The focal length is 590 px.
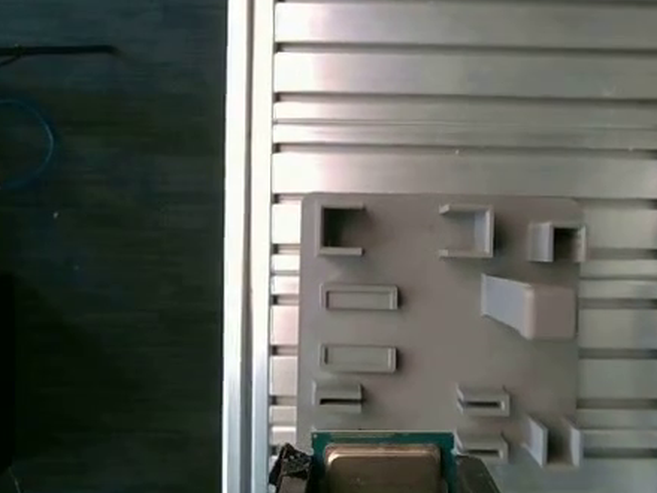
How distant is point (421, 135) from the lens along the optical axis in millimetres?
465

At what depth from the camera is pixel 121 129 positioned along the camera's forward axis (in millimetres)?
1341

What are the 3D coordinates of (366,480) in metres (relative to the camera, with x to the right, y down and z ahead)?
(0.010, 0.059, 0.149)

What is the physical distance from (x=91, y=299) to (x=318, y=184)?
3.393ft

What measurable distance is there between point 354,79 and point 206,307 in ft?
3.131

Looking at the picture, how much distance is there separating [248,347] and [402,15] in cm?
29.1

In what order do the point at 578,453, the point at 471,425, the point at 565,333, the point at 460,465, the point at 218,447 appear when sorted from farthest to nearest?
the point at 218,447, the point at 471,425, the point at 578,453, the point at 565,333, the point at 460,465

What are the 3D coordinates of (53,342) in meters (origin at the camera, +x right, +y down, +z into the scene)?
(-0.619, 0.217, 1.345)

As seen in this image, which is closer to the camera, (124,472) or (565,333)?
(565,333)

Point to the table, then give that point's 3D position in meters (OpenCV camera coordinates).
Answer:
(469, 29), at (0.112, -0.172, 0.463)

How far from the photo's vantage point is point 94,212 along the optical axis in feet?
4.411

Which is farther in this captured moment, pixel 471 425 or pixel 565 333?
pixel 471 425

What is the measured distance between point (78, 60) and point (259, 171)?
1075 millimetres

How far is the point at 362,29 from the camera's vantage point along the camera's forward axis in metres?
0.466

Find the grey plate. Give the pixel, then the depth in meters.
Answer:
(439, 329), 0.458 meters

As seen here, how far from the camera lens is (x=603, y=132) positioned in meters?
0.459

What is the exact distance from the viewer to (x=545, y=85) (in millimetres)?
461

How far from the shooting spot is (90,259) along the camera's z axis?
1344mm

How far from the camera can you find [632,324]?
45.9 centimetres
